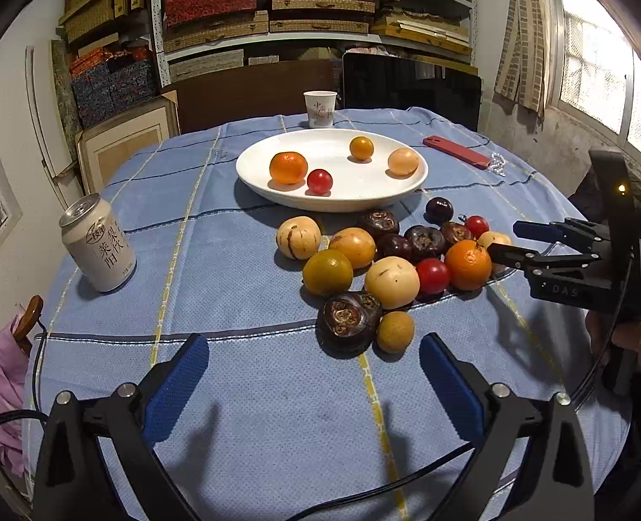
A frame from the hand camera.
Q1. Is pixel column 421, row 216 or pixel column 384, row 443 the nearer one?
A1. pixel column 384, row 443

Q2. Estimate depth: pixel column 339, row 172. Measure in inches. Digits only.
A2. 13.8

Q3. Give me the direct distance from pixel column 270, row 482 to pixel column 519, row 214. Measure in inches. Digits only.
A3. 17.0

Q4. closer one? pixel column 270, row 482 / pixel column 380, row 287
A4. pixel column 270, row 482

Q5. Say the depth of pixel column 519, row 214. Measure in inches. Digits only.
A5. 11.9

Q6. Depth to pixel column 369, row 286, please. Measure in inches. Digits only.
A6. 7.5

